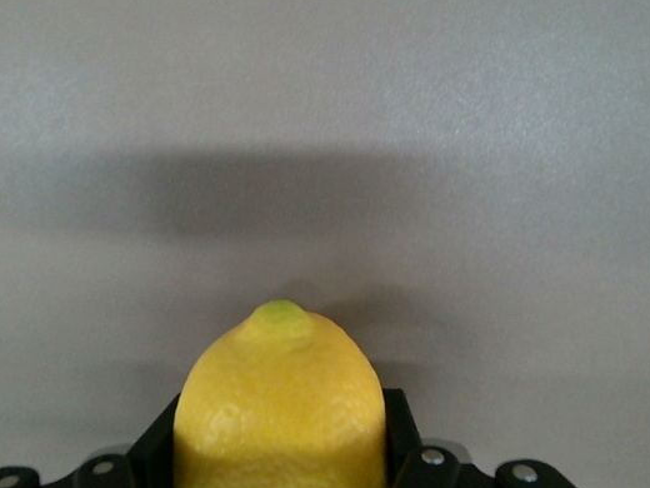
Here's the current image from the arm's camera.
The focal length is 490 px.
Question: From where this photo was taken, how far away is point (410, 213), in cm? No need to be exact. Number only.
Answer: 16

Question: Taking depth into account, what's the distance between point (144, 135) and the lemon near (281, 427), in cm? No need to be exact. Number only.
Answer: 11

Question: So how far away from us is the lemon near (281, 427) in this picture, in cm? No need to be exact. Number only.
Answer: 12

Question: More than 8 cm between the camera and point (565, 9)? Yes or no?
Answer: Yes.

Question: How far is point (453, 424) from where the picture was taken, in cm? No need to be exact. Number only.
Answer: 17

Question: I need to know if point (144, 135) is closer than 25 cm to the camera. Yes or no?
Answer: Yes.

